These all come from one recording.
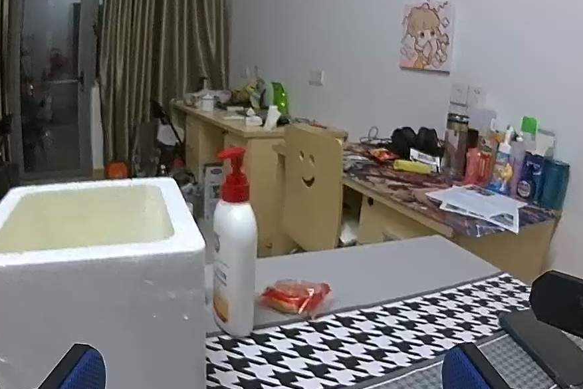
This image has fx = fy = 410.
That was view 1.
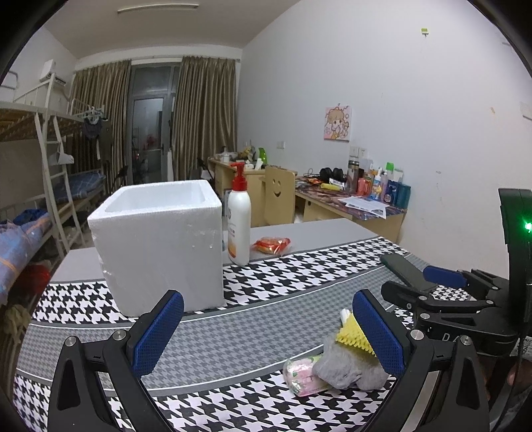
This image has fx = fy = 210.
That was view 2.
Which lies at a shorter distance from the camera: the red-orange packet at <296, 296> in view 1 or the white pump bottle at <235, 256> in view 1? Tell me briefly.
The white pump bottle.

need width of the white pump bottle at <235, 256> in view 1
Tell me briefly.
Somewhere near 0.042 m.

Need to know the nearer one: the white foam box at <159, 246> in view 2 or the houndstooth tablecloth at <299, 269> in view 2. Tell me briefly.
Should be the white foam box.

